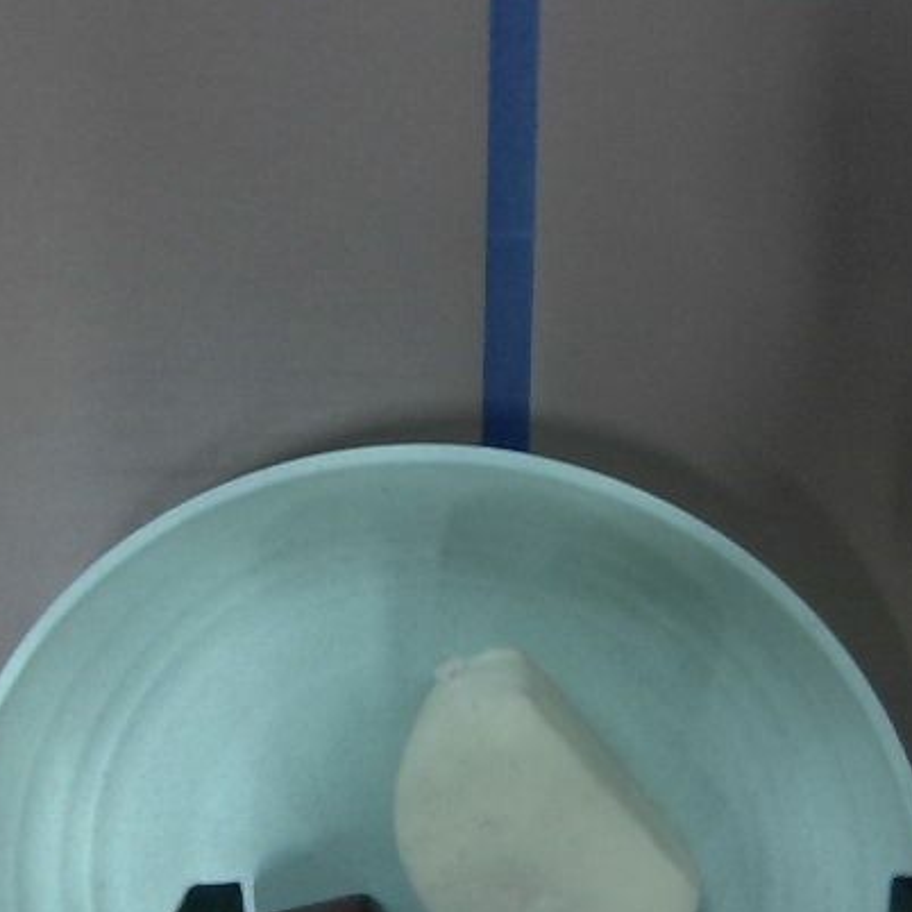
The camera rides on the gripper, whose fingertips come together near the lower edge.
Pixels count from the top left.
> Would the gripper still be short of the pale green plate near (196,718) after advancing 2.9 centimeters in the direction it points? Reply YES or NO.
YES
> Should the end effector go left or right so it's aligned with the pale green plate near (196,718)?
left
